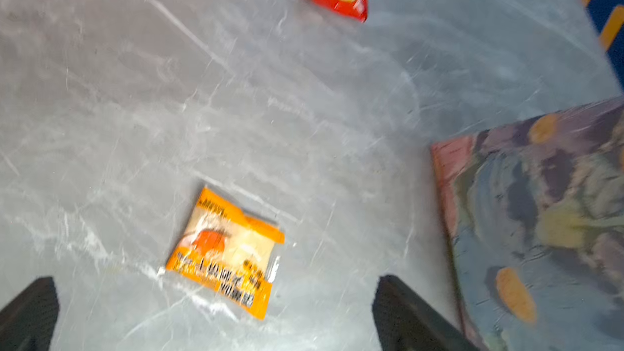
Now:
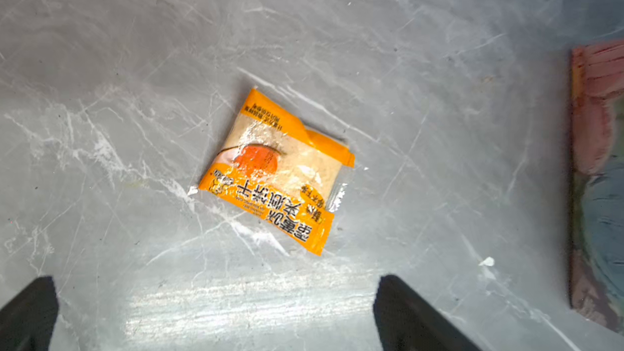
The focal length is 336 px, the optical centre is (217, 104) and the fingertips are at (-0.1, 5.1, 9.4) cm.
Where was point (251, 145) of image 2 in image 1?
[205, 230]
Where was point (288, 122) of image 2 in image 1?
[231, 210]
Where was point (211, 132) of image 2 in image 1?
[174, 222]
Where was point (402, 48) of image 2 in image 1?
[312, 151]
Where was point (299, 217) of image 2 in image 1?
[243, 287]
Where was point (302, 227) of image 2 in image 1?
[246, 296]
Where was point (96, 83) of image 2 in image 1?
[87, 189]
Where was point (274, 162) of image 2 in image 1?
[222, 243]
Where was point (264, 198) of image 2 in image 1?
[216, 273]
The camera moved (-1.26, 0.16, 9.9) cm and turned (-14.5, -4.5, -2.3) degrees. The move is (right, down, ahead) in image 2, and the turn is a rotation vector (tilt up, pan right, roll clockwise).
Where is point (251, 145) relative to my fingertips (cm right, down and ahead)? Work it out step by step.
Same point in image 1: (205, 230)
Lens distortion: small
With the camera's turn undone = (205, 230) rotated by (14.5, 4.5, 2.3) degrees = (228, 140)
Disparity in x = 228 − 251 = -23 px
Pixels from centre = 228 − 217 = 11 px
Depth = (focal length × move right − pixels from centre × move ahead) / disparity = (336 × (-1.26) − 11 × 9.9) / (-23) = (-423.36 − 108.9) / (-23) = -532.26 / (-23) = 23.1 cm
Right of the camera ≈ 2.3 cm
Down from the camera ≈ 2.6 cm
From the fingertips = (right, down, depth) − fingertips = (2.3, 2.6, 23.1) − (-0.1, 5.1, 9.4) = (2.4, -2.5, 13.7) cm
Between the fingers? no
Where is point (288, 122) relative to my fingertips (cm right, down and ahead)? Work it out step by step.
Same point in image 1: (231, 210)
Lens distortion: small
With the camera's turn undone = (231, 210) rotated by (14.5, 4.5, 2.3) degrees = (254, 123)
Disparity in x = 254 − 288 = -34 px
Pixels from centre = 254 − 217 = 37 px
Depth = (focal length × move right − pixels from centre × move ahead) / disparity = (336 × (-1.26) − 37 × 9.9) / (-34) = (-423.36 − 366.3) / (-34) = -789.66 / (-34) = 23.2 cm
Right of the camera = (x − centre x) × depth / focal length = (288 − 217) × 23.2 / 336 = 4.9 cm
Down from the camera = (y − centre y) × depth / focal length = (122 − 104) × 23.2 / 336 = 1.2 cm
From the fingertips = (right, down, depth) − fingertips = (4.9, 1.2, 23.2) − (-0.1, 5.1, 9.4) = (5.0, -3.9, 13.8) cm
Between the fingers? no
